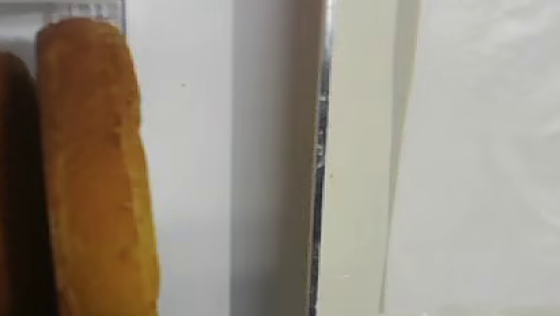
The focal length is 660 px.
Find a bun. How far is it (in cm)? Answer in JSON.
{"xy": [106, 267], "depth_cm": 11.6}
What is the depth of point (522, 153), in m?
0.22
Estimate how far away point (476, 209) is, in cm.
22.9
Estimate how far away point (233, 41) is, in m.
0.20
